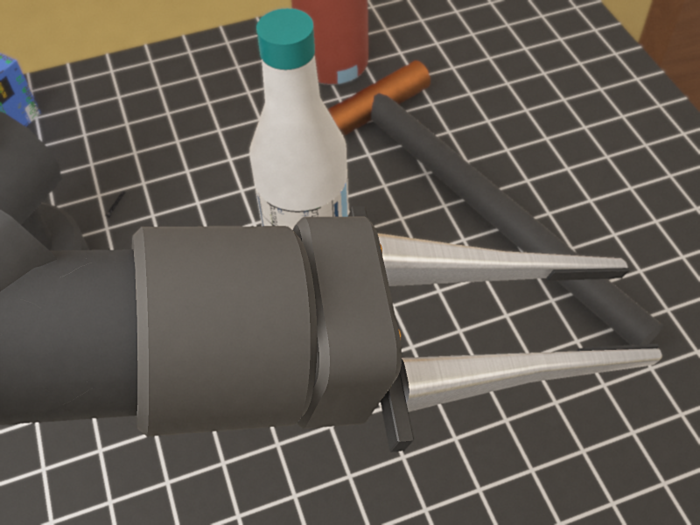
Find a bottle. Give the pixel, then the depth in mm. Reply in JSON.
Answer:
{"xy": [295, 129], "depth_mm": 464}

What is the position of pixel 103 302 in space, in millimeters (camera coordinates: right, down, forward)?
(-76, 12, 250)

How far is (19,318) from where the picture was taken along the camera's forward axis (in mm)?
242

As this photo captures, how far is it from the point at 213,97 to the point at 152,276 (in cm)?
51.0

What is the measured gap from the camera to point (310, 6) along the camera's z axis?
2.193ft

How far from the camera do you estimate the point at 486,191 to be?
62.7 centimetres

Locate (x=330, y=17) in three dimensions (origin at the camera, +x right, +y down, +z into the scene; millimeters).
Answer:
(-16, -203, 673)

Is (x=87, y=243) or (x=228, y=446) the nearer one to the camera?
(x=228, y=446)

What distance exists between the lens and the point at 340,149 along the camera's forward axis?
492mm

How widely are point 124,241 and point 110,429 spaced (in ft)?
0.52

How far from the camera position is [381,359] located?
0.26 metres

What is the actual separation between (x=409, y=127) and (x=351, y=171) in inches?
2.37

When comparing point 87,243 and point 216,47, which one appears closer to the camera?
point 87,243

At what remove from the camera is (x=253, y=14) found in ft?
6.13

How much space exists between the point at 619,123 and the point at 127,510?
50.1 centimetres

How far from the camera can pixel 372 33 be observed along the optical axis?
0.78m

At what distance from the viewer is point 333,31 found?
0.69 m

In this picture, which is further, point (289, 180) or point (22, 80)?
point (22, 80)
